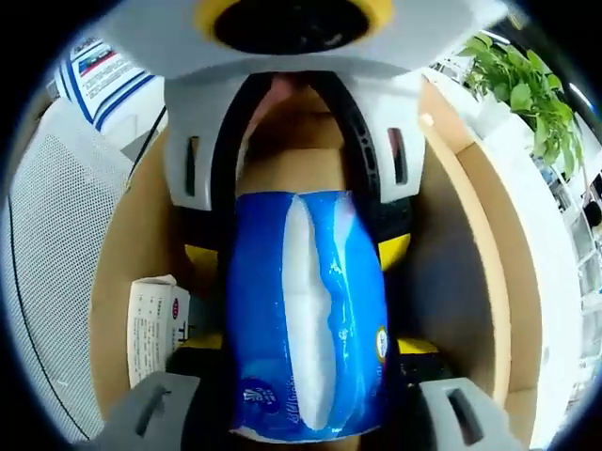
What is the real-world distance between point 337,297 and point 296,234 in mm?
32

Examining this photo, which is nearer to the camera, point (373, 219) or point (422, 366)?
point (422, 366)

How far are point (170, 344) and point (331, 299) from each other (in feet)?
0.255

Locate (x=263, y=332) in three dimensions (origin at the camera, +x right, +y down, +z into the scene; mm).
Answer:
(-18, 34, 69)

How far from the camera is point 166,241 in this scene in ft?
0.352

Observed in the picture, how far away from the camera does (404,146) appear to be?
0.069 meters

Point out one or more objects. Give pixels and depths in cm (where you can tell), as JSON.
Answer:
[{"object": "packet", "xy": [155, 324], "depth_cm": 6.3}, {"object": "box wall", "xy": [469, 272]}, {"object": "green plant", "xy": [526, 85]}]

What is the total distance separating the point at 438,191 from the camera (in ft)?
0.244

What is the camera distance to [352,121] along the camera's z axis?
2.58 inches

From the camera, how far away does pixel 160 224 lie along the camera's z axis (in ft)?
0.331

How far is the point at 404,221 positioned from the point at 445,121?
0.539 ft

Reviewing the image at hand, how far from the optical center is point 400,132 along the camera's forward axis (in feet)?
0.216

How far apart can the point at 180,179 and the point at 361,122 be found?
8.0 cm

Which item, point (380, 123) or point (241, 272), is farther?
point (241, 272)

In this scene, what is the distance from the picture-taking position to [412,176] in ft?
0.258

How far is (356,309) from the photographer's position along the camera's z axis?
0.075m

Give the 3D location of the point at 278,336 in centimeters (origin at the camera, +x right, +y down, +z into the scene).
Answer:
(-1.2, 3.5, 6.7)
